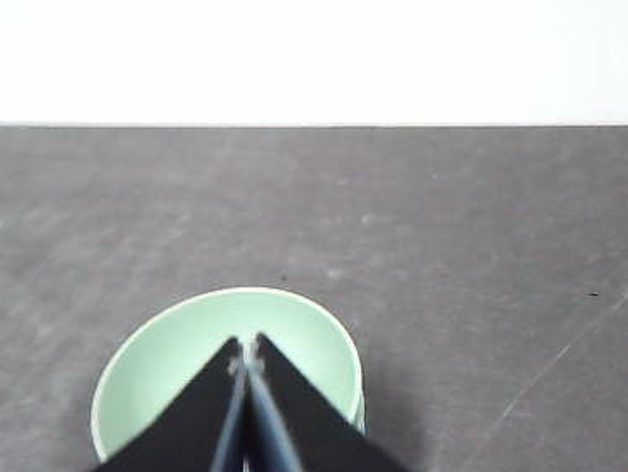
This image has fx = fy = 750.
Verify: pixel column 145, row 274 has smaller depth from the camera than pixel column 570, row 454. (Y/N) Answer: N
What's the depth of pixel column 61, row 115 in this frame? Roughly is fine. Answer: 864mm
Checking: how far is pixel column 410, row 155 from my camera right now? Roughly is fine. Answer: 749mm
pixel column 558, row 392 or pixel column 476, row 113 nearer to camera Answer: pixel column 558, row 392
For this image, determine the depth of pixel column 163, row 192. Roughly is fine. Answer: 719mm
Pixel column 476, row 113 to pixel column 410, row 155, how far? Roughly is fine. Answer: 94mm
